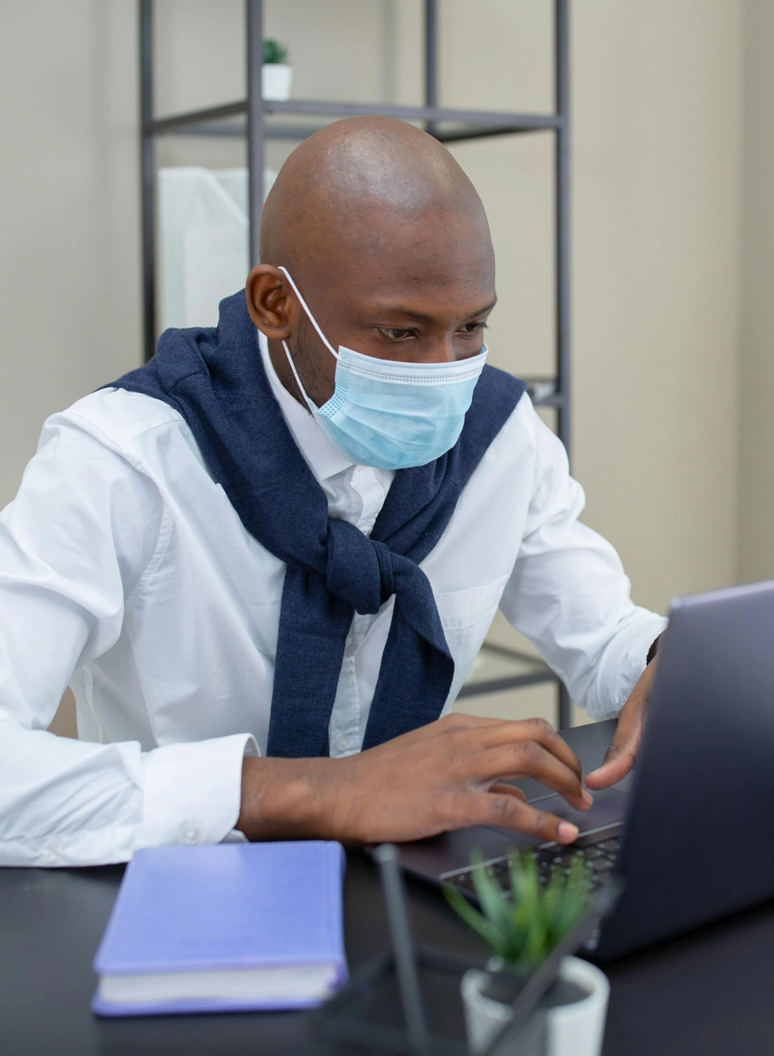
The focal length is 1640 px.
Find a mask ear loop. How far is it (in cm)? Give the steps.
Pixel: (319, 332)
Edges: (285, 267), (313, 414)
Apparent size = sqrt((313 - 285)^2 + (414 - 267)^2) = 150 px
Physical size: about 12.5 cm
Distance from the camera = focal length * physical size / apparent size = 1640 * 12.5 / 150 = 136.7 cm
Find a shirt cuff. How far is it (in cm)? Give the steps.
Pixel: (192, 791)
Edges: (136, 849), (247, 734)
Apparent size = sqrt((247 - 136)^2 + (849 - 734)^2) = 160 px
Physical size: about 10.5 cm
Distance from the camera = focal length * physical size / apparent size = 1640 * 10.5 / 160 = 107.6 cm
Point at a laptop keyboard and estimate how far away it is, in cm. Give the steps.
Pixel: (546, 864)
Edges: (443, 879), (615, 853)
Apparent size = sqrt((615 - 443)^2 + (879 - 853)^2) = 174 px
Physical size: about 10.9 cm
Distance from the camera = focal length * physical size / apparent size = 1640 * 10.9 / 174 = 102.7 cm
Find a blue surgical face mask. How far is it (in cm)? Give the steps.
Pixel: (393, 405)
Edges: (298, 383), (462, 419)
Apparent size = sqrt((462 - 298)^2 + (419 - 383)^2) = 168 px
Physical size: about 13.8 cm
Distance from the camera = focal length * physical size / apparent size = 1640 * 13.8 / 168 = 134.7 cm
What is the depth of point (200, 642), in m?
1.39
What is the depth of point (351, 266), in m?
1.30
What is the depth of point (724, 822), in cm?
94.5
